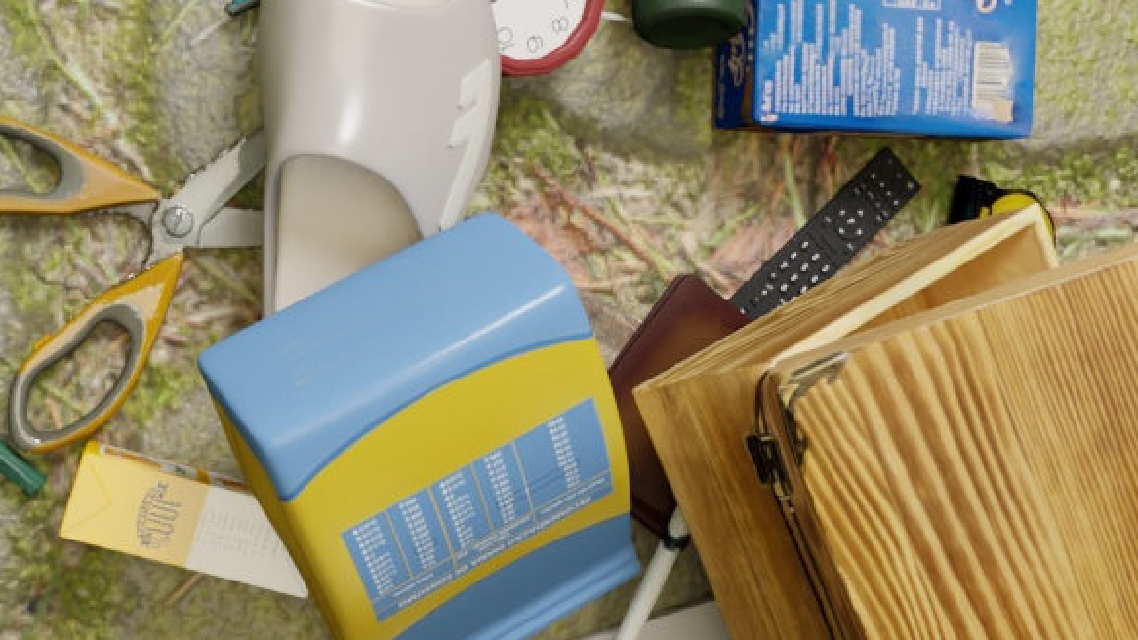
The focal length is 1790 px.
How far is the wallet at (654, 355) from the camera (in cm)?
90.1
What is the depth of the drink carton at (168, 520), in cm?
85.5
